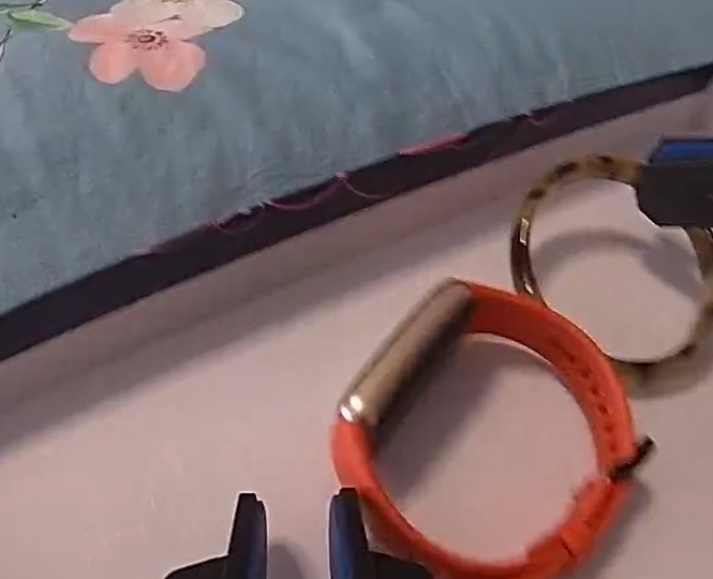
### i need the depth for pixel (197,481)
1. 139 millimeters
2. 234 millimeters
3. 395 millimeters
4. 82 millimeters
1

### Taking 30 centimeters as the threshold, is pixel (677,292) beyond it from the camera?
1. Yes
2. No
2

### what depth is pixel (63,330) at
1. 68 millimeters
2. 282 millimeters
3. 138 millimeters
3

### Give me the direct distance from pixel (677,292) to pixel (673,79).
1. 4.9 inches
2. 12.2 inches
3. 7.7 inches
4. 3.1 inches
4

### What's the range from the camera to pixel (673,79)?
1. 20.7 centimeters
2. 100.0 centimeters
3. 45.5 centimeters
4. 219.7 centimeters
1

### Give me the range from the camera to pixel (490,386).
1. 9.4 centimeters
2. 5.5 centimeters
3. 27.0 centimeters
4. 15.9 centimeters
4

